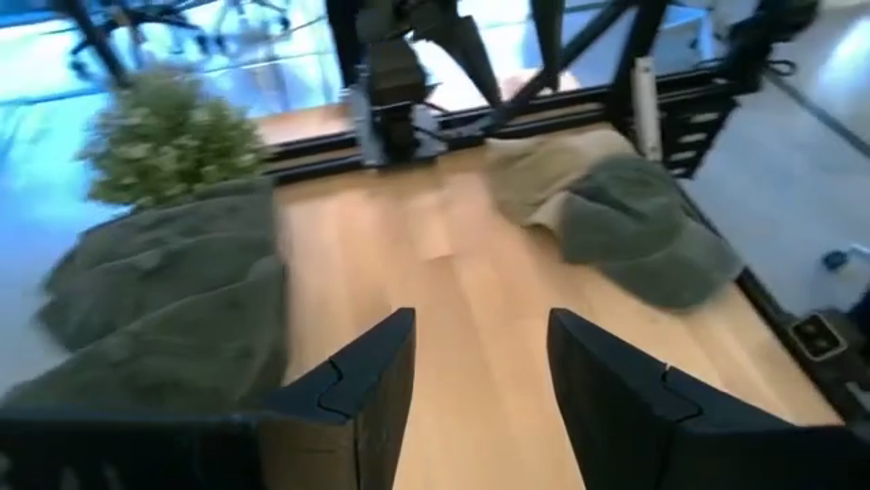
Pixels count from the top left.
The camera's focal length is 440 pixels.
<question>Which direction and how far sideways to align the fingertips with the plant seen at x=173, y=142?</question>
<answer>The side-to-side move that centers the gripper on the plant seen at x=173, y=142 is 279 millimetres left.</answer>
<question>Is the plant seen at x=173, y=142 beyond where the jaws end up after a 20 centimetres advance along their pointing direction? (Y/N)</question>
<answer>Y.</answer>
